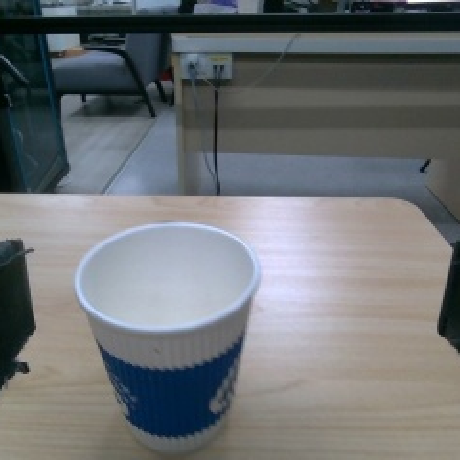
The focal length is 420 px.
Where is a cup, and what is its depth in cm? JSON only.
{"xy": [169, 330], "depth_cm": 15.0}
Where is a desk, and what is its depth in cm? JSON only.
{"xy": [370, 96], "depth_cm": 138.9}
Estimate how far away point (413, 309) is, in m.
0.29
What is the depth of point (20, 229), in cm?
39.9
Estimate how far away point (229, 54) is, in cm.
136.4
